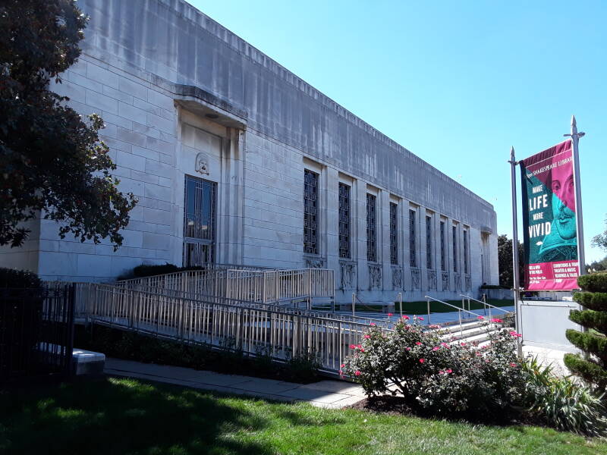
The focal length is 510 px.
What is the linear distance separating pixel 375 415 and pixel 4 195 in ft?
20.5

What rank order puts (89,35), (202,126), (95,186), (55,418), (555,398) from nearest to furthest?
(55,418), (555,398), (95,186), (89,35), (202,126)

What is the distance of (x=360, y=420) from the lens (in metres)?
6.58

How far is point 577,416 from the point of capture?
676cm

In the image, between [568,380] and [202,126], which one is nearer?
[568,380]

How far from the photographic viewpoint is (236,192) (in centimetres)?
2106

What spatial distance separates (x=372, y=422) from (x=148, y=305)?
662cm

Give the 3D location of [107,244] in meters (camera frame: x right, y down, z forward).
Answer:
(-6.01, 0.52, 15.78)

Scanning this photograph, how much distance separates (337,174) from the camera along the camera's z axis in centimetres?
2798

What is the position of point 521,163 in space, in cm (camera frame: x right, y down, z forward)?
(405, -119, 955)

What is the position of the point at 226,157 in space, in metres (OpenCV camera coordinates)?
(-3.18, -2.90, 21.23)

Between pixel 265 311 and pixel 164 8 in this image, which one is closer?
pixel 265 311

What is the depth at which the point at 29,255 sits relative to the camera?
14.2 m

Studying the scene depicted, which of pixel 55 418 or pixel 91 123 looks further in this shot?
pixel 91 123

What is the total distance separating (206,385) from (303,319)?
7.65 ft

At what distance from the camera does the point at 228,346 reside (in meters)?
10.1

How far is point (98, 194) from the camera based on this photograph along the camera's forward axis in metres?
9.09

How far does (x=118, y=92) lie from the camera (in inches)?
651

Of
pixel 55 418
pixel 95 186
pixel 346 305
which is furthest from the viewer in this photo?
pixel 346 305

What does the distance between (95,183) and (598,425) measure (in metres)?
8.71

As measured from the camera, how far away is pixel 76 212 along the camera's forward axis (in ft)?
31.2

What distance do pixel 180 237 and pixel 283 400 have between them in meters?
12.0

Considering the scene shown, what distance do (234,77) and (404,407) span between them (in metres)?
17.2
